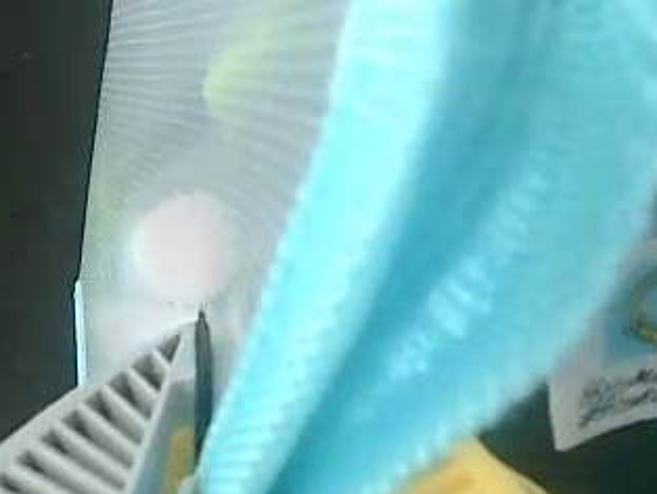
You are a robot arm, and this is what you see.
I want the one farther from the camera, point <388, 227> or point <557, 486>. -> point <557, 486>
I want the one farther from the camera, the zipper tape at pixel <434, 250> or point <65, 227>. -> point <65, 227>
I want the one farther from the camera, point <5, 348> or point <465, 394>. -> point <5, 348>
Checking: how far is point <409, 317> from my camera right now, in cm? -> 9.0
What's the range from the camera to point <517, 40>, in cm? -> 8.1
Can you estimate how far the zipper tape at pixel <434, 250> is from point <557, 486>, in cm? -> 16.8
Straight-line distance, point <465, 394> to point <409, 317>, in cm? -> 0.9
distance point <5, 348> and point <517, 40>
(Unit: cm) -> 23.8
